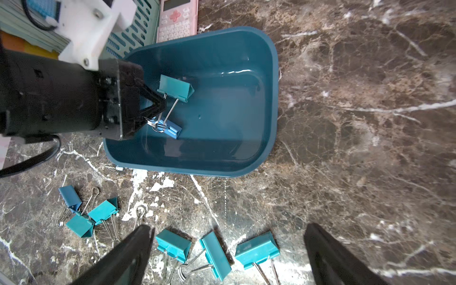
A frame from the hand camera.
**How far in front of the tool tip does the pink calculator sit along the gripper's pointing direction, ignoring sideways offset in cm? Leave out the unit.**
28.4

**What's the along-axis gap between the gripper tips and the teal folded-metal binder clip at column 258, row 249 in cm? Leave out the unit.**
5.9

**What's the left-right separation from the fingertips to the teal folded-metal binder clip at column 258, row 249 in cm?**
right 3.9

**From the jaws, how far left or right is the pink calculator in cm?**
left 9.0

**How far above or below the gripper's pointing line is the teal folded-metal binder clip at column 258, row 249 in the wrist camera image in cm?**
down 11.0

